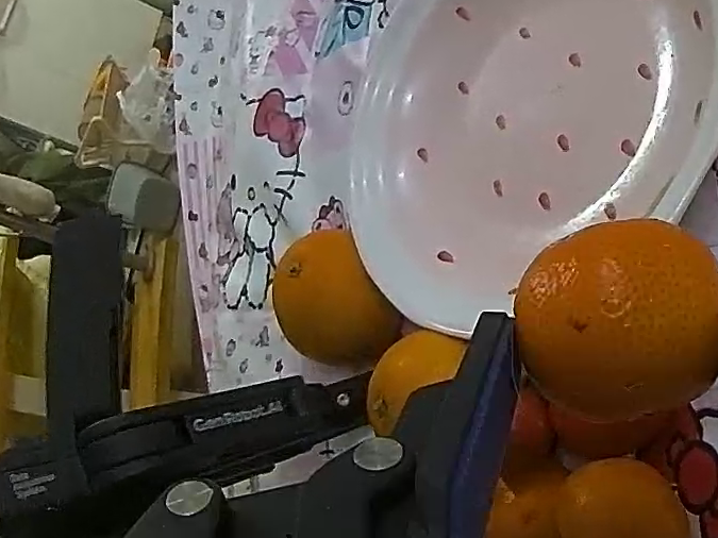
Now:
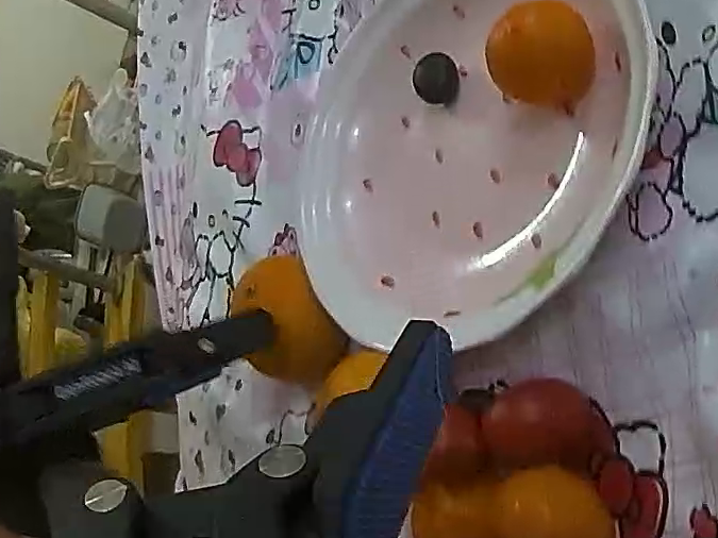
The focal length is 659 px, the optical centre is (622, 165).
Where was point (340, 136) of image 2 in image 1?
[392, 103]
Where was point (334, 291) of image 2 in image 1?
[386, 267]
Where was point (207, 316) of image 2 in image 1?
[245, 293]
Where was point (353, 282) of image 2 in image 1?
[408, 257]
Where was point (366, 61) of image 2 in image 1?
[420, 22]
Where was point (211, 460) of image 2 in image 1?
hidden
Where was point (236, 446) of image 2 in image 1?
hidden
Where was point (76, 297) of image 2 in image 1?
hidden
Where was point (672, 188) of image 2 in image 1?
out of view
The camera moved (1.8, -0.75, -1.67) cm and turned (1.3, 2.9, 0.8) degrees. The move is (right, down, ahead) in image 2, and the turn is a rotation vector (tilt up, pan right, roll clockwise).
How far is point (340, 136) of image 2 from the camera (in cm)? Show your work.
Same point in image 1: (392, 103)
Lens distortion: too large to triangulate
Estimated depth ≈ 31.8 cm
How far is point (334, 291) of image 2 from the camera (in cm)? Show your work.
Same point in image 1: (386, 267)
Lens distortion: too large to triangulate
Estimated depth ≈ 27.1 cm
